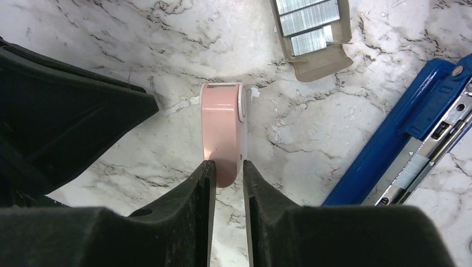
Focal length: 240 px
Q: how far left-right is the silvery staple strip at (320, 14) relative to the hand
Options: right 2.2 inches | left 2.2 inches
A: right 2.2 inches
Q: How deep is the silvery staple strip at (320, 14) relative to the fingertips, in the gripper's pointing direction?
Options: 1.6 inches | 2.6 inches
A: 2.6 inches
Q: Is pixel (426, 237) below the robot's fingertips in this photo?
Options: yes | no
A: yes
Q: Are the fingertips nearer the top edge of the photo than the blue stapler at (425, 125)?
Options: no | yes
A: no
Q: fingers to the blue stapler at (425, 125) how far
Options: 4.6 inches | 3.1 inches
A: 4.6 inches
